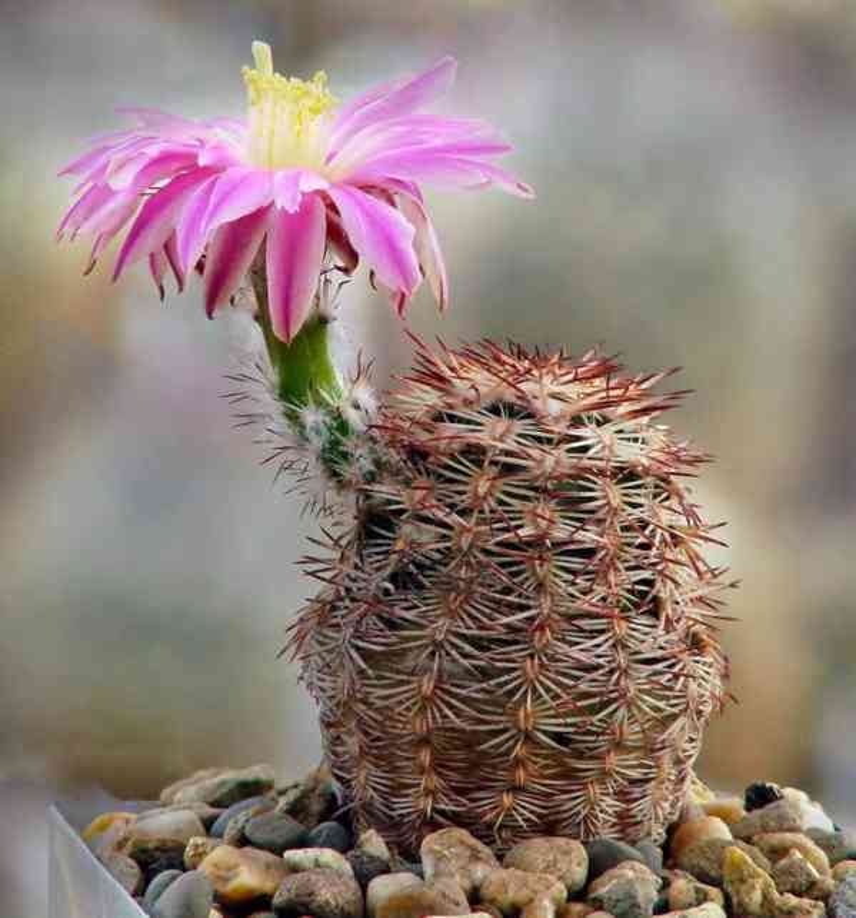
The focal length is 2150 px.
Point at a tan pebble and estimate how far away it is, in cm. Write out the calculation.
Position in the image: (243, 872)
Opposite edges: (199, 868), (287, 874)
Apparent size = √((287 − 199)² + (874 − 868)²) = 88 px
Real size ≈ 1.2 cm
Depth = focal length × real size / apparent size = 2150 × 1.2 / 88 = 29.3 cm
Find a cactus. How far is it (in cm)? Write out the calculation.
Position in the image: (518, 605)
Opposite edges: (496, 845), (543, 356)
Apparent size = √((543 − 496)² + (845 − 356)²) = 491 px
Real size ≈ 6.6 cm
Depth = focal length × real size / apparent size = 2150 × 6.6 / 491 = 28.9 cm
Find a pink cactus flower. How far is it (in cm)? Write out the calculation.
Position in the image: (285, 188)
Opposite edges: (66, 213), (520, 183)
Apparent size = √((520 − 66)² + (213 − 183)²) = 455 px
Real size ≈ 6.0 cm
Depth = focal length × real size / apparent size = 2150 × 6.0 / 455 = 28.4 cm
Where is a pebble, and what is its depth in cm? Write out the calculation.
Position in the image: (222, 787)
Opposite edges: (160, 797), (273, 778)
Apparent size = √((273 − 160)² + (797 − 778)²) = 115 px
Real size ≈ 1.8 cm
Depth = focal length × real size / apparent size = 2150 × 1.8 / 115 = 33.7 cm
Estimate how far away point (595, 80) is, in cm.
36.5
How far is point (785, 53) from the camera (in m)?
0.364
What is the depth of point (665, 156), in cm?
36.8
